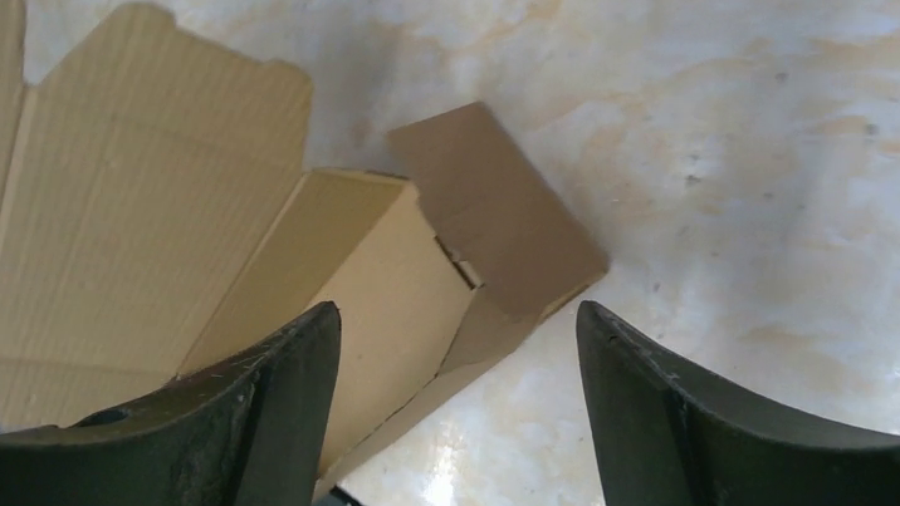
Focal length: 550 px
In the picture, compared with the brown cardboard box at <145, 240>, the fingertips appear lower.
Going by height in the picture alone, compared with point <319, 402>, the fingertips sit higher.
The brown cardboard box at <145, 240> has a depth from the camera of 8.9 in.
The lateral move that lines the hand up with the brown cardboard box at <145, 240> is 5.3 in left.
